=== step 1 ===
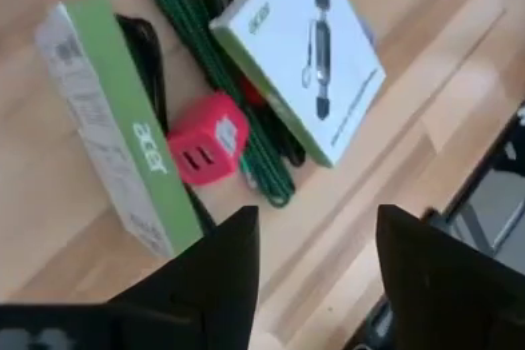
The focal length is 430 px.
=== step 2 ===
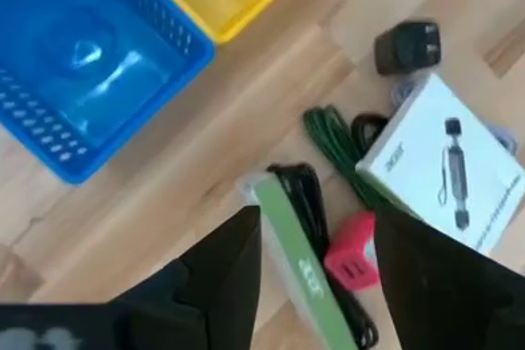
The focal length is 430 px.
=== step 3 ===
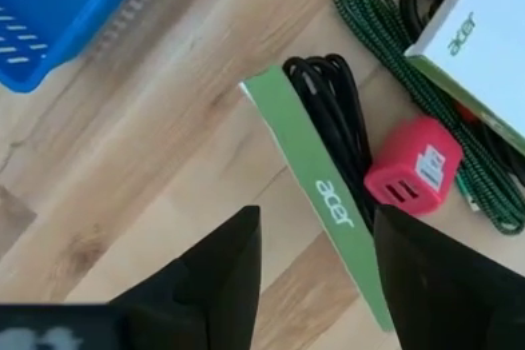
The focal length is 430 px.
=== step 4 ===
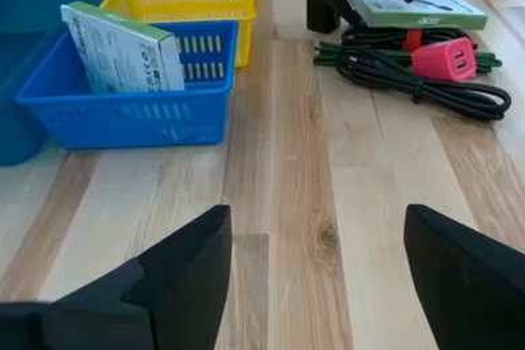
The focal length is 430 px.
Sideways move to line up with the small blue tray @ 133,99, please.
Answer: 115 mm to the left.
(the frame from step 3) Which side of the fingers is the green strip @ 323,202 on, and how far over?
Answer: 5 mm to the right.
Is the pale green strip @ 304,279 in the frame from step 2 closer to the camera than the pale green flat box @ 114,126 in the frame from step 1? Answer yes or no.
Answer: No.
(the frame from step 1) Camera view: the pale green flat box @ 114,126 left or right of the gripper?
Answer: Left.
